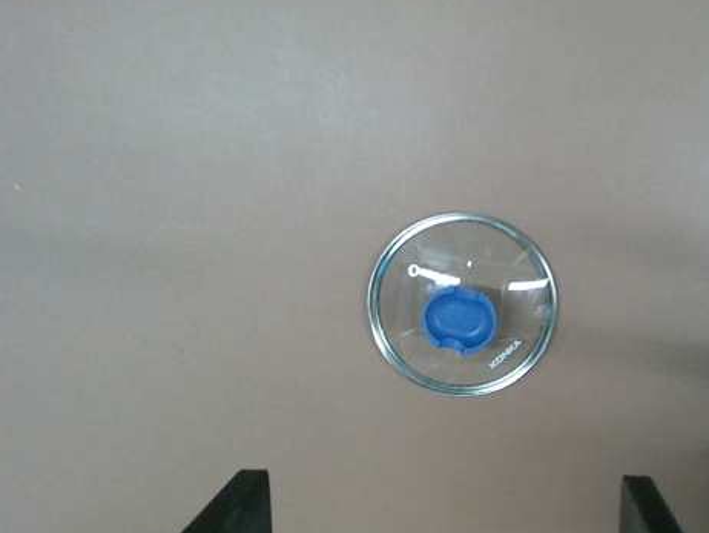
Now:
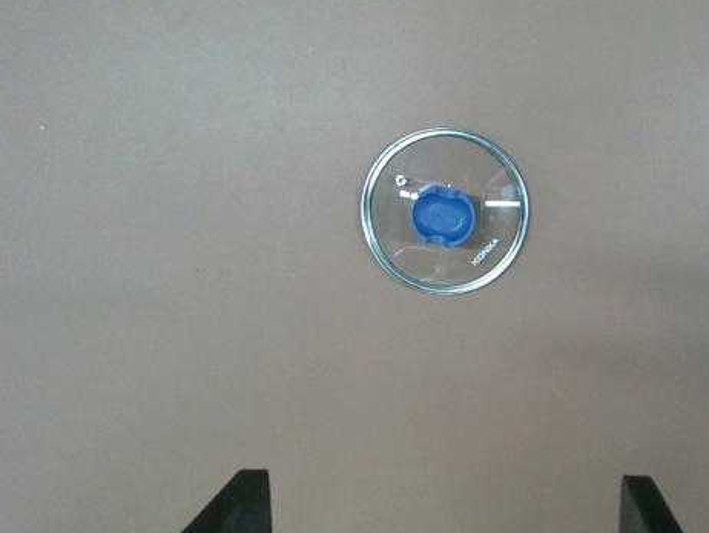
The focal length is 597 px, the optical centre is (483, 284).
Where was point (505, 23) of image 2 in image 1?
[543, 99]
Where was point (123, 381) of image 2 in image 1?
[96, 465]
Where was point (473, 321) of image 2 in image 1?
[486, 425]
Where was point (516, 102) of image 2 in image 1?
[550, 187]
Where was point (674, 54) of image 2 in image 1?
out of view
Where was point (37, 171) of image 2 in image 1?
[10, 234]
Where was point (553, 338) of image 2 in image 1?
[574, 448]
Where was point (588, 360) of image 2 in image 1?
[612, 473]
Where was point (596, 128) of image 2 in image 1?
[638, 221]
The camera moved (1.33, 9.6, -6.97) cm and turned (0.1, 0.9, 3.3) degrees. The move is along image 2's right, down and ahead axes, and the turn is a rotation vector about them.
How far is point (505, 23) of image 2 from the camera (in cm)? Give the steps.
Same point in image 1: (543, 99)
Lens distortion: small
Without the rotation = (543, 99) rotated by (-0.1, -0.9, -3.3) degrees = (523, 98)
Disparity in y = 98 − 23 = 75 px
Pixels from centre = 98 − 284 = -186 px
Depth = (focal length × move down − pixels from centre × move ahead) ÷ disparity = (597 × 9.6 − (-186) × (-6.97)) ÷ 75 = (5731.2 − 1296.42) ÷ 75 = 4434.78 ÷ 75 = 59.1 cm
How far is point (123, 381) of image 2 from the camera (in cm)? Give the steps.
Same point in image 1: (96, 465)
Lens distortion: small
Without the rotation = (96, 465) rotated by (-0.1, -0.9, -3.3) degrees = (94, 490)
Disparity in y = 490 − 381 = 109 px
Pixels from centre = 490 − 284 = 206 px
Depth = (focal length × move down − pixels from centre × move ahead) ÷ disparity = (597 × 9.6 − 206 × (-6.97)) ÷ 109 = (5731.2 − (-1435.82)) ÷ 109 = 7167.02 ÷ 109 = 65.8 cm
